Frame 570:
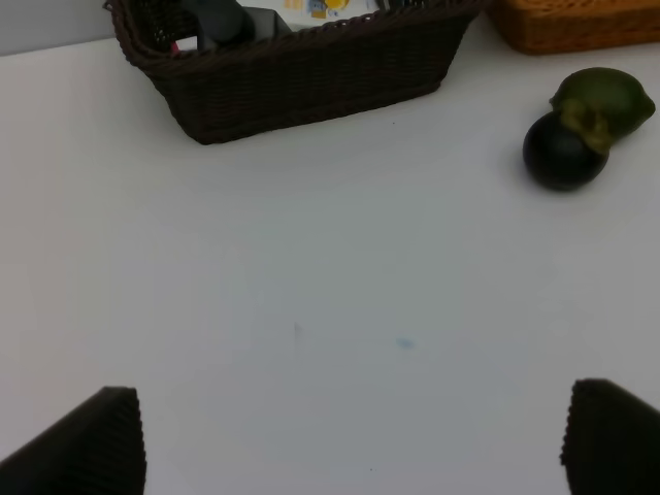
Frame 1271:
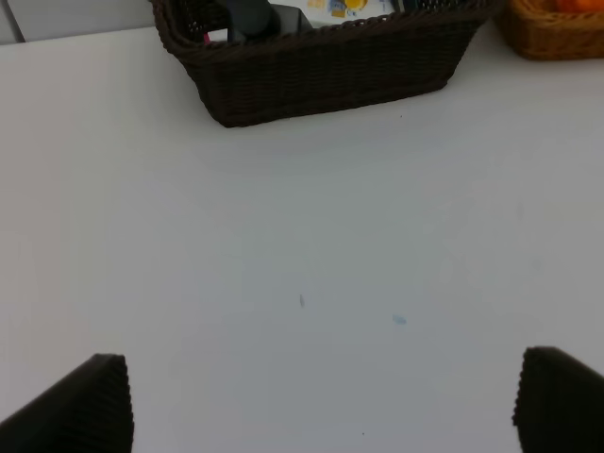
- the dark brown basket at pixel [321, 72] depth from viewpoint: 49.1 centimetres
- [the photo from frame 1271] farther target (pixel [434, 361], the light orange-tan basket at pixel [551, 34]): the light orange-tan basket at pixel [551, 34]
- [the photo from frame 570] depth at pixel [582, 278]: 44.9 centimetres
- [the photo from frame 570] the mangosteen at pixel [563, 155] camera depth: 46.7 centimetres
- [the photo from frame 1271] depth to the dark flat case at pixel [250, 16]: 46.8 centimetres
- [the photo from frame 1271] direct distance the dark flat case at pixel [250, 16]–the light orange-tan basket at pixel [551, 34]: 28.1 centimetres
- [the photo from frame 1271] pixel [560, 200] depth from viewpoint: 48.3 centimetres
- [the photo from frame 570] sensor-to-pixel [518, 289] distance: 44.4 centimetres
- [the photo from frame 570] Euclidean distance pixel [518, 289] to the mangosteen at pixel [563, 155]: 10.8 centimetres
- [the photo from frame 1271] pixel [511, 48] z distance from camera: 60.2 centimetres
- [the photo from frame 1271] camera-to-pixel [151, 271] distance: 43.9 centimetres
